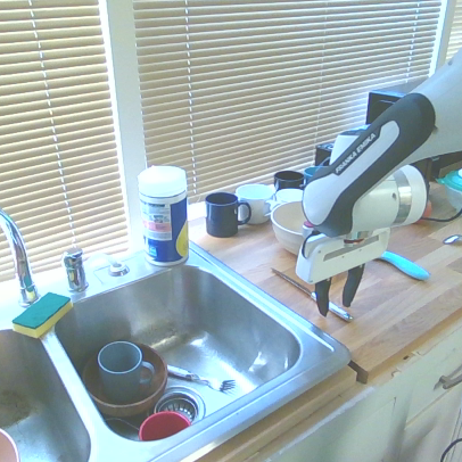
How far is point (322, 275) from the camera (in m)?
0.778
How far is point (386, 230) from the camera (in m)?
0.809
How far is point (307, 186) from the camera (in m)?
0.659
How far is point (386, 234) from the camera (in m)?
0.821
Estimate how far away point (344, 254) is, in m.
0.787
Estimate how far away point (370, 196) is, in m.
0.619
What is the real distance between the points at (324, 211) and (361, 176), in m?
0.081
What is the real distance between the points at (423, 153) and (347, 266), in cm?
34.7
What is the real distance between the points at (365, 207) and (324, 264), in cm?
18.3
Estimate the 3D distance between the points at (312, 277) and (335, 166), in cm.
23.9
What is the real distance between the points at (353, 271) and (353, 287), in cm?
3.3
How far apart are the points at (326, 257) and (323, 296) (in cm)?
8.8
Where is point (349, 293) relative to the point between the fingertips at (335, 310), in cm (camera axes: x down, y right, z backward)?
-3.3, 2.7, 0.3
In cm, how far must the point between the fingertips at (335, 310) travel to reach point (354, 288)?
5.6
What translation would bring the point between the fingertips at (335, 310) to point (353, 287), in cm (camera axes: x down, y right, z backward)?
-4.6, 3.0, 1.4
